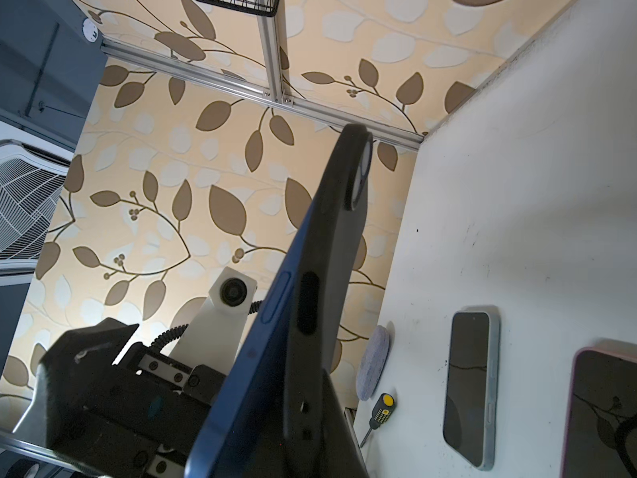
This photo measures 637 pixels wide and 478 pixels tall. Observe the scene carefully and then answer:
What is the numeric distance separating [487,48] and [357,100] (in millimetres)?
300

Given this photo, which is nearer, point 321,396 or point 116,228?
point 321,396

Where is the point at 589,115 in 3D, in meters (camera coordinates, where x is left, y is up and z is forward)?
(-0.263, 0.113, 0.274)

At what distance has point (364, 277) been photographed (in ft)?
2.54

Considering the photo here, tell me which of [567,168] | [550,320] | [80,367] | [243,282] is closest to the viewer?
[80,367]

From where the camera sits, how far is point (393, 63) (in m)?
0.55

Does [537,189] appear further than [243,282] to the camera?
Yes

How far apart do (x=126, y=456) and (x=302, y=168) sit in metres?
0.70

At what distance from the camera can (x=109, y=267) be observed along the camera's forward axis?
2.349ft

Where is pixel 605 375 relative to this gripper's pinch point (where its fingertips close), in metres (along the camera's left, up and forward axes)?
(-0.205, -0.040, 0.105)

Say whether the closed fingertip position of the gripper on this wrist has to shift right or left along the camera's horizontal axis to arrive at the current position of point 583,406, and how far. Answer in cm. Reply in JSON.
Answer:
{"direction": "right", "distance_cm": 19.7}

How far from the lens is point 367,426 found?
0.59 m

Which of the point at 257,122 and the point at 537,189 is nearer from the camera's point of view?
the point at 537,189

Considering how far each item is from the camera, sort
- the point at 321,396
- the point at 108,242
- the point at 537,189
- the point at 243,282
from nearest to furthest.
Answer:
the point at 321,396, the point at 243,282, the point at 537,189, the point at 108,242

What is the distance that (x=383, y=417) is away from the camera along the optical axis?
49.9 cm

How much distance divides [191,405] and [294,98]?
746 millimetres

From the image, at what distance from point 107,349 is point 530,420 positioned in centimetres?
34.0

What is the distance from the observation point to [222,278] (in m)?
0.22

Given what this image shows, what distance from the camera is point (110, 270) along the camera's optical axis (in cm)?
71.6

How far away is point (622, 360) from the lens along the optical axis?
0.19 meters

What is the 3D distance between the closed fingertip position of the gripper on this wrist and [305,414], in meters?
0.03

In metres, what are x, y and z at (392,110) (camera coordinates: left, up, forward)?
(-0.189, 0.311, 0.697)

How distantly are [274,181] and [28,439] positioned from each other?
68.5 cm

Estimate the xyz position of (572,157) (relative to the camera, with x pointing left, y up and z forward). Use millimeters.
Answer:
(-252, 77, 280)

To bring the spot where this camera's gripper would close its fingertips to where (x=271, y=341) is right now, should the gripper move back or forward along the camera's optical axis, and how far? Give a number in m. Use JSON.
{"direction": "back", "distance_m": 0.021}

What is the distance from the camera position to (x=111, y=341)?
151 millimetres

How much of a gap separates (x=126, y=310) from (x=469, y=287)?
82.0 centimetres
